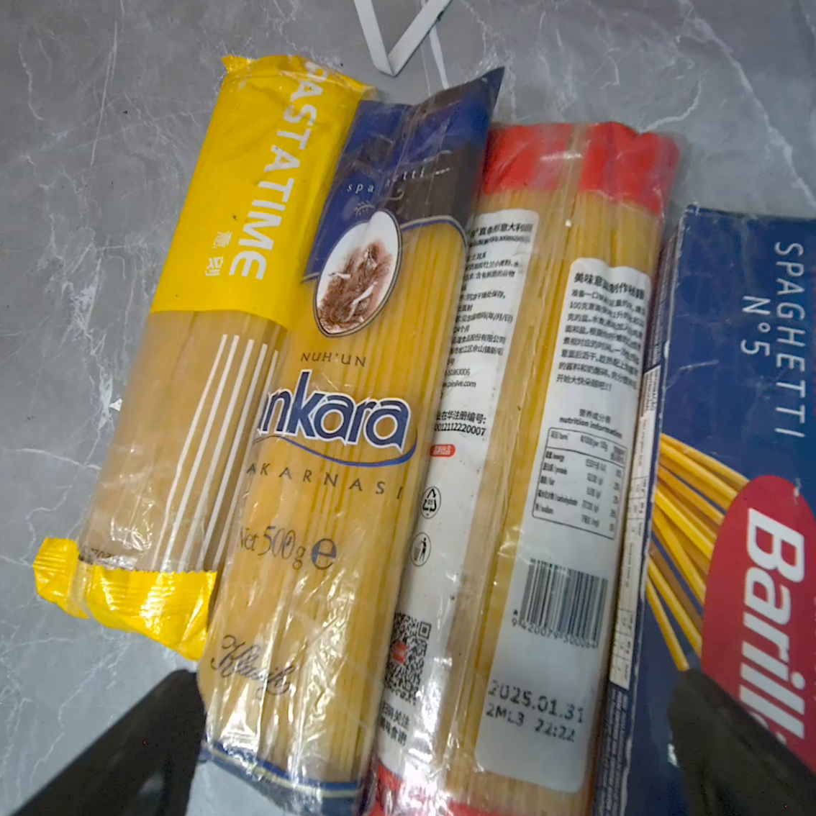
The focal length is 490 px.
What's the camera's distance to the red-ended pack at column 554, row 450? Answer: 16.4 centimeters
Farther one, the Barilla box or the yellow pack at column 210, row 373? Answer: the yellow pack
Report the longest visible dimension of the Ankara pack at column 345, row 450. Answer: 25.8 centimeters
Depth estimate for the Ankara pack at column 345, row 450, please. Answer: 17.1 centimeters
